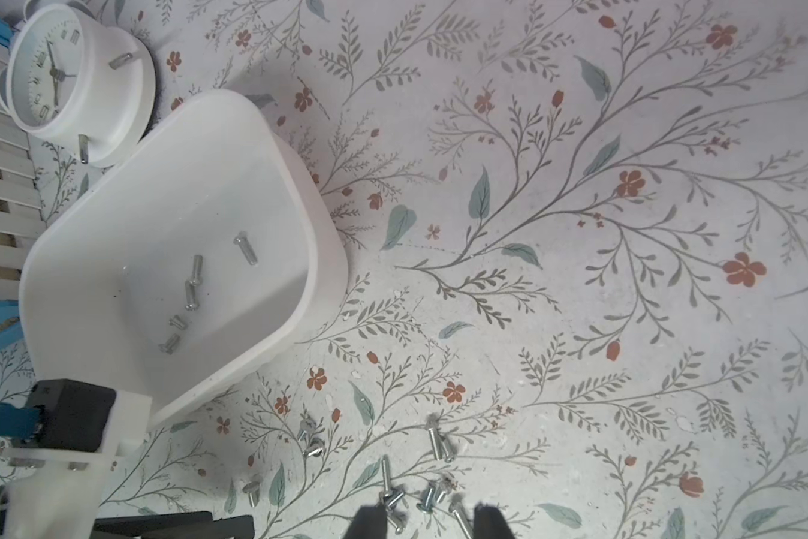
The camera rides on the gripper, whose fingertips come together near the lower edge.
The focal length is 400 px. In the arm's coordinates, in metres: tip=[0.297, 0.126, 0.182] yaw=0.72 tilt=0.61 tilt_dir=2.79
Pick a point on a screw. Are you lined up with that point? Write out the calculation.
Screw: at (454, 510)
Going straight down, the gripper lands at: (513, 404)
Offset right in the picture ~ -0.037 m
Offset up in the picture ~ -0.065 m
Picture right, in the arm's axes = (cos(yaw), sin(yaw)) = (cos(0.72), sin(0.72)) = (0.752, 0.659)
Picture up, in the arm's axes = (-sin(yaw), cos(yaw)) = (-0.659, 0.752)
Move = offset right * picture right + offset up * picture up = -0.037 * (0.752, 0.659) + (-0.065) * (-0.659, 0.752) = (0.015, -0.073) m
Goal = tip + move = (0.297, 0.126) + (0.015, -0.073) = (0.312, 0.053) m
Distance to move = sqrt(0.015**2 + (-0.073)**2) = 0.075 m
Lined up (within 0.02 m)? 0.075 >= 0.02, so no
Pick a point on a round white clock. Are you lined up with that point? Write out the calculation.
Round white clock: at (78, 78)
Going straight down, the gripper lands at: (513, 404)
Offset right in the picture ~ -0.319 m
Offset up in the picture ~ 0.220 m
Picture right, in the arm's axes = (cos(yaw), sin(yaw)) = (cos(0.72), sin(0.72)) = (0.752, 0.659)
Picture up, in the arm's axes = (-sin(yaw), cos(yaw)) = (-0.659, 0.752)
Move = offset right * picture right + offset up * picture up = -0.319 * (0.752, 0.659) + 0.220 * (-0.659, 0.752) = (-0.385, -0.045) m
Goal = tip + move = (0.297, 0.126) + (-0.385, -0.045) = (-0.088, 0.081) m
Distance to move = sqrt((-0.385)**2 + (-0.045)**2) = 0.388 m
Lined up (within 0.02 m)? 0.388 >= 0.02, so no
